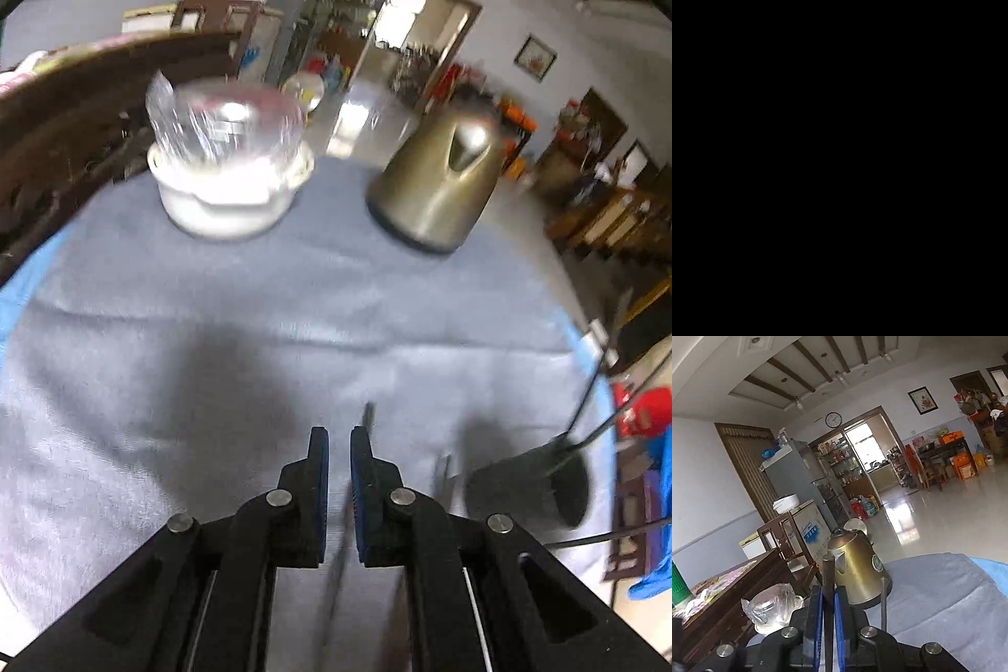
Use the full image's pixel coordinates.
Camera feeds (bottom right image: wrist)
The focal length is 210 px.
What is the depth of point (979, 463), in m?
3.083
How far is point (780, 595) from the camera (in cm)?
56.6
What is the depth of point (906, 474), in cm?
431.4
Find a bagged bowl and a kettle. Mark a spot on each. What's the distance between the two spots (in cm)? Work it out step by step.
Bagged bowl: at (772, 610), depth ≈ 54.1 cm
Kettle: at (855, 568), depth ≈ 54.1 cm
Offset across the image ≈ 25.7 cm
Depth offset = 54.1 - 54.1 = 0.0 cm
Straight-line distance = √(offset across the image² + depth offset²) = √(25.7² + 0.0²) = 25.7 cm
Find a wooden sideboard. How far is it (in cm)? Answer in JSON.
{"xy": [727, 602], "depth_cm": 68.8}
